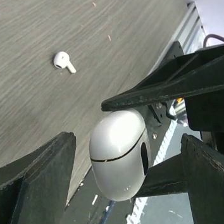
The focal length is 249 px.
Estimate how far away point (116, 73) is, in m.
0.363
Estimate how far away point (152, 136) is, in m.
0.420
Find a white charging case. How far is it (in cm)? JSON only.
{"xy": [119, 162], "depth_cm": 11.8}
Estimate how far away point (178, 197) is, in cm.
48.0
